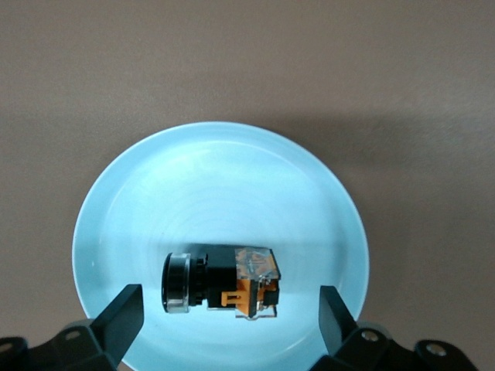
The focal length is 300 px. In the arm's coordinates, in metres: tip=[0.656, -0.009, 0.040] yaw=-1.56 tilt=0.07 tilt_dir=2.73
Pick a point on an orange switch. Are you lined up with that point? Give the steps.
Orange switch: pixel (225, 280)
Going straight down, the gripper lands at: (231, 297)
Error right in the image ≈ -0.004 m
Error up in the image ≈ 0.009 m
Image right, in the arm's axes = (cos(yaw), sin(yaw)) = (cos(-1.56), sin(-1.56)) = (0.011, -1.000)
Image up, in the arm's axes = (-sin(yaw), cos(yaw)) = (1.000, 0.011)
Move = error right × image right + error up × image up = -0.004 × (0.011, -1.000) + 0.009 × (1.000, 0.011) = (0.009, 0.004) m
Target = tip + move = (0.656, -0.009) + (0.009, 0.004) = (0.665, -0.005) m
Distance to move = √(0.009² + 0.004²) = 0.010 m
Lined up (within 0.02 m)? 0.010 < 0.02, so yes
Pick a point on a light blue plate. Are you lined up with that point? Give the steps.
Light blue plate: pixel (217, 186)
Going straight down, the gripper lands at: (231, 297)
Error right in the image ≈ -0.010 m
Error up in the image ≈ 0.059 m
Image right, in the arm's axes = (cos(yaw), sin(yaw)) = (cos(-1.56), sin(-1.56)) = (0.011, -1.000)
Image up, in the arm's axes = (-sin(yaw), cos(yaw)) = (1.000, 0.011)
Move = error right × image right + error up × image up = -0.010 × (0.011, -1.000) + 0.059 × (1.000, 0.011) = (0.059, 0.011) m
Target = tip + move = (0.656, -0.009) + (0.059, 0.011) = (0.715, 0.002) m
Distance to move = √(0.059² + 0.011²) = 0.060 m
Lined up (within 0.02 m)? 0.060 ≥ 0.02, so no
